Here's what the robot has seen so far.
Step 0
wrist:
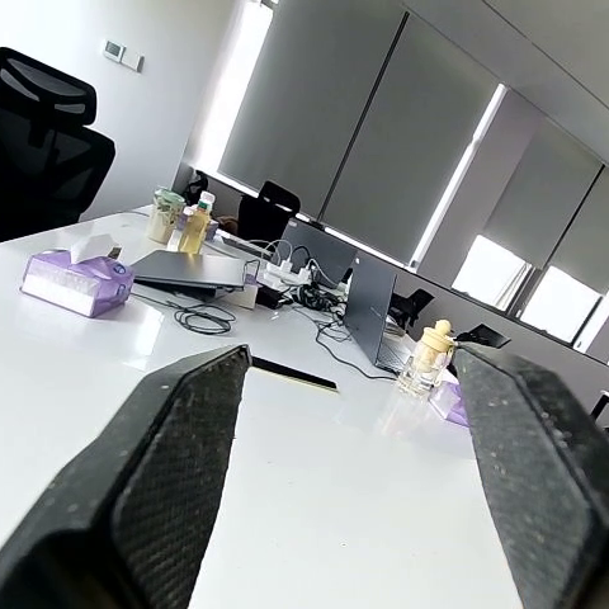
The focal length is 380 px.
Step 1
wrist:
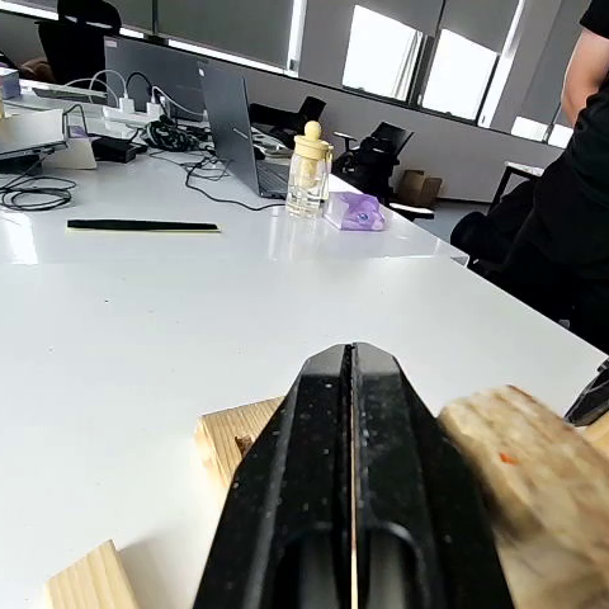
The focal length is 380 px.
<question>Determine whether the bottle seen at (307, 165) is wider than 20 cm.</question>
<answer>No</answer>
